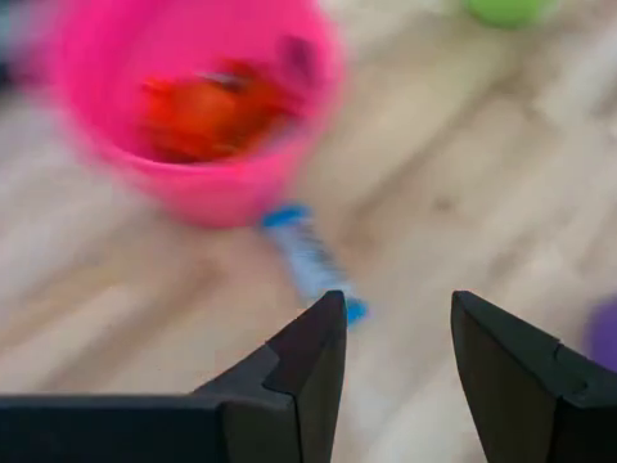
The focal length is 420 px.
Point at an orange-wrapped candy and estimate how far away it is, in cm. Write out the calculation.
Location: (214, 113)
Edge pixels: (145, 131), (288, 94)
Apparent span = sqrt((288 - 145)**2 + (131 - 94)**2) = 148 px
Real span ~ 9.7 cm
Depth = focal length * real span / apparent span = 420 * 9.7 / 148 = 27.5 cm
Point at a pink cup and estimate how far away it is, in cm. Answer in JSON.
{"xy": [122, 43], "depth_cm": 25.1}
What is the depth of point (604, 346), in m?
0.30
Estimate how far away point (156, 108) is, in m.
0.27
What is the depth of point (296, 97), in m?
0.29
